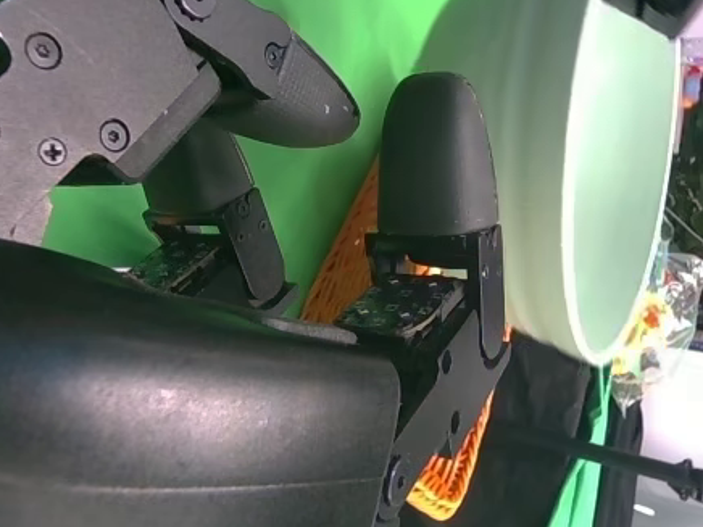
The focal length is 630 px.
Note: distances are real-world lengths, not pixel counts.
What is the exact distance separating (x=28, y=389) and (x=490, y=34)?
0.670 ft

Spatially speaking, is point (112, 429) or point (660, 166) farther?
point (660, 166)

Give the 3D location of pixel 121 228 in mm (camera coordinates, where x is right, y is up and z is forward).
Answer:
(-97, 16, 277)

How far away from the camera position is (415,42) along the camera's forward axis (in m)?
0.49

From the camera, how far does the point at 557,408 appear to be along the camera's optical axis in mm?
907

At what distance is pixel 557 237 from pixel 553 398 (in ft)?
2.55

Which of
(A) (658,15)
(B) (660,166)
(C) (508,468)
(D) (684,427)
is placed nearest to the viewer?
(A) (658,15)

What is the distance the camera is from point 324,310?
1.282 ft

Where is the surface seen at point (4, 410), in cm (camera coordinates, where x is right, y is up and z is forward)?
(-3.3, -1.4, 6.5)

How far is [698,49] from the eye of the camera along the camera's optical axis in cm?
115.2

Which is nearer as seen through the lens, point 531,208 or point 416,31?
point 531,208

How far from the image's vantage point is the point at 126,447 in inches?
2.82

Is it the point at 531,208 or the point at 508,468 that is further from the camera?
the point at 508,468

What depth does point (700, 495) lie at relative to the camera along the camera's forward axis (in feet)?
2.53

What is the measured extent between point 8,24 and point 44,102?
1.0 cm

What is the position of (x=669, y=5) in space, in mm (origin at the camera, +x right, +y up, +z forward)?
(150, 122, 273)

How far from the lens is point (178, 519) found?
78 millimetres

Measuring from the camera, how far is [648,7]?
279mm

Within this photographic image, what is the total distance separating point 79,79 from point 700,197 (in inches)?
182.32

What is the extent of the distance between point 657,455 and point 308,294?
1693mm

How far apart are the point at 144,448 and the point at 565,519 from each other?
91.8 cm

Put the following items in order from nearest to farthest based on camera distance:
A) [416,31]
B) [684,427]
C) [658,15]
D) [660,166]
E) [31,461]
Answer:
1. [31,461]
2. [658,15]
3. [660,166]
4. [416,31]
5. [684,427]

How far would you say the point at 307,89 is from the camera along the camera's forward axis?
13.2 centimetres
